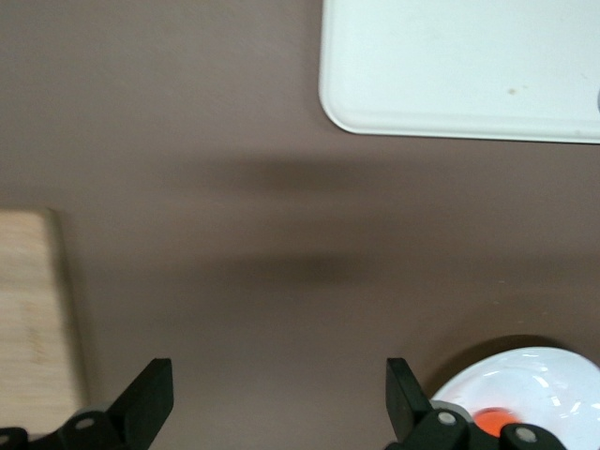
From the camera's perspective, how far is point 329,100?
0.309 m

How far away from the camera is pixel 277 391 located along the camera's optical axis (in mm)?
398

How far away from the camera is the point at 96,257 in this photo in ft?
1.103

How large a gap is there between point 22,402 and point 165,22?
38.8 cm

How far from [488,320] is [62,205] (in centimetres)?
43.8

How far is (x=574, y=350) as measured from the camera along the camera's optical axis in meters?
0.411

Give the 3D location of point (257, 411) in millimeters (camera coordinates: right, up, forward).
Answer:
(-51, -204, 404)

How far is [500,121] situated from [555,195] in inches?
3.88

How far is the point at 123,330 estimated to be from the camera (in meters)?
0.361

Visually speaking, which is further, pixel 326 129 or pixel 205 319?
pixel 205 319

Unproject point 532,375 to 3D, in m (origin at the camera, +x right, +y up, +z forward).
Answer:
(0.257, -0.164, 0.402)

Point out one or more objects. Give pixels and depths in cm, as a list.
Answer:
- plate (543, 375): 40.0 cm
- orange (489, 419): 40.8 cm

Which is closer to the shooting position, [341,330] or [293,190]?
[293,190]

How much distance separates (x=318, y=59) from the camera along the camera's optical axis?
0.300 meters

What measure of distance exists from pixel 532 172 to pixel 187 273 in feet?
1.128

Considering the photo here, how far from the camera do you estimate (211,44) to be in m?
0.290

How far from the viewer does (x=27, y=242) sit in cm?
31.3

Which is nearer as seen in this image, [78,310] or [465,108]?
[465,108]
